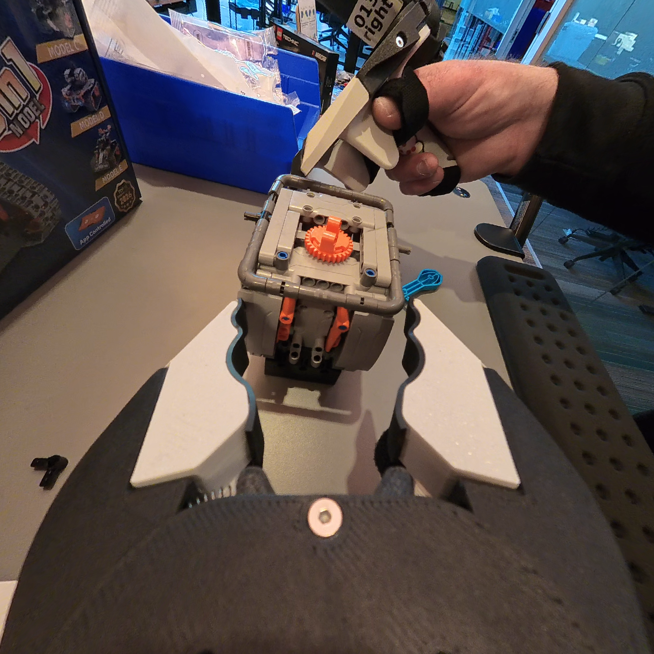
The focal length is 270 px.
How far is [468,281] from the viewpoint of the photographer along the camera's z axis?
1.102 feet

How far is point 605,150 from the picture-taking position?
217 millimetres

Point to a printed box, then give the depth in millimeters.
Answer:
(53, 141), 195 millimeters

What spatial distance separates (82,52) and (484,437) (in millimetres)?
336

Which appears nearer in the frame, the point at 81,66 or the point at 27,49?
the point at 27,49

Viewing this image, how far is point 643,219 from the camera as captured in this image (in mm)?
244

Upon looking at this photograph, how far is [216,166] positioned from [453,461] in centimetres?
38.7

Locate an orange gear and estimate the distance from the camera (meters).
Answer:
(327, 244), 0.154 meters

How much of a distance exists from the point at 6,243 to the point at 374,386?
281 mm

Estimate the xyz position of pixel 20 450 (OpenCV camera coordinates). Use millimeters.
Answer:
(-178, 72, 160)

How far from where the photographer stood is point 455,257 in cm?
36.1

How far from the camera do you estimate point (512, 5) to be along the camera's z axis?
357.2 cm

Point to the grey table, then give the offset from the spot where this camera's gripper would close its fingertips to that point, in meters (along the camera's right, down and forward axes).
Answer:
(141, 283), offset (-0.164, -0.023, 0.091)

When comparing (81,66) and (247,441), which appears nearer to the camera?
(247,441)

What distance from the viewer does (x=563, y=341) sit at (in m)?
0.28

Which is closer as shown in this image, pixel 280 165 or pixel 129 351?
pixel 129 351

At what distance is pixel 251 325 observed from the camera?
0.522 feet

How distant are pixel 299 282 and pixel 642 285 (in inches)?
137.42

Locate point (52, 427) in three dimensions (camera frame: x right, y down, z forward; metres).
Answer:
(-0.169, 0.062, 0.169)

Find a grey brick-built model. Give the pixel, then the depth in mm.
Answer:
[318,276], 150 mm

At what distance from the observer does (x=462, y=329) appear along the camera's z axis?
11.31 inches
